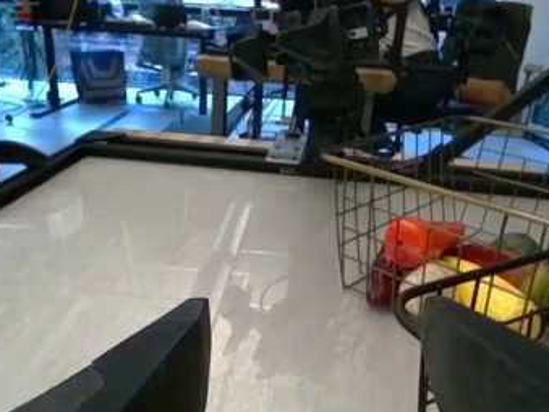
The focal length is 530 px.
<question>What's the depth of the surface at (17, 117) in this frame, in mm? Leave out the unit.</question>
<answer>3993</answer>
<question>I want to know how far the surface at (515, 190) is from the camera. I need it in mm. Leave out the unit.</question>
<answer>740</answer>
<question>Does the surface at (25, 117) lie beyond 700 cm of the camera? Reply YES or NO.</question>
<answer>NO</answer>
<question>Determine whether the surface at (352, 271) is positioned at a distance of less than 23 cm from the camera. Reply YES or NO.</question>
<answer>NO</answer>
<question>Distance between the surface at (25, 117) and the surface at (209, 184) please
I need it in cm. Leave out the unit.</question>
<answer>379.3</answer>
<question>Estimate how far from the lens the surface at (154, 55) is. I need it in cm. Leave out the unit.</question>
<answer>435.5</answer>
